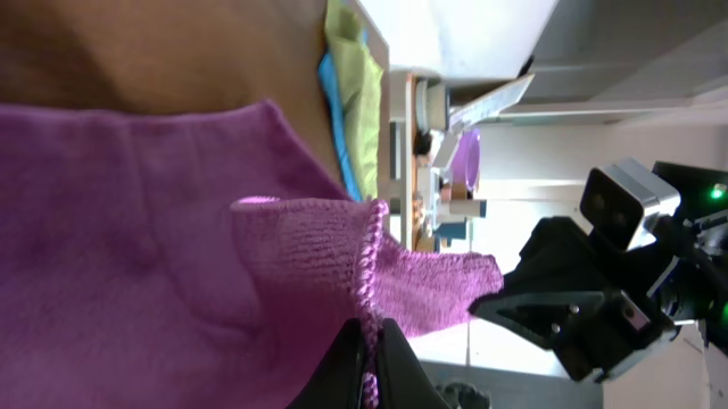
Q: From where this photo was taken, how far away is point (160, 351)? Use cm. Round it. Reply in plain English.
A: It's 22cm away.
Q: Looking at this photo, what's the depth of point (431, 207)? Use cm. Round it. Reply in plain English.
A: Roughly 141cm from the viewpoint.
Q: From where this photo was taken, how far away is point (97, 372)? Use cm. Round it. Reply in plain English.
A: It's about 19cm away.
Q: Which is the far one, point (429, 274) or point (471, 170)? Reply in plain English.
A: Point (471, 170) is further away.
